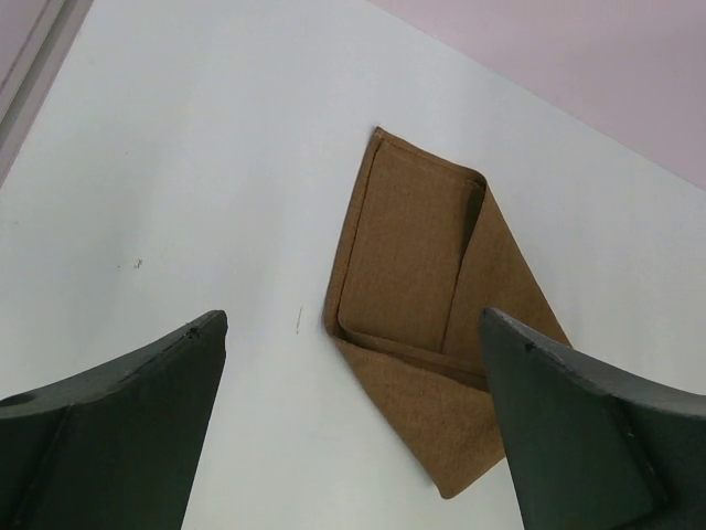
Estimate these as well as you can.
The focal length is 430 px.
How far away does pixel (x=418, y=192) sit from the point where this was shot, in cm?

Estimated at 46.8 centimetres.

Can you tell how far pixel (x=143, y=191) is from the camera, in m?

The depth is 0.358 metres.

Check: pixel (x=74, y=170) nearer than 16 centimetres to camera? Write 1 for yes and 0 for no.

0

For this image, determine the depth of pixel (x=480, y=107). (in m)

Estimated at 0.537 metres.

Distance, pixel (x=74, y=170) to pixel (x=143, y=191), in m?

Somewhere around 0.053 metres.

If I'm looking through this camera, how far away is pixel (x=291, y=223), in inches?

Roughly 15.9 inches from the viewpoint.

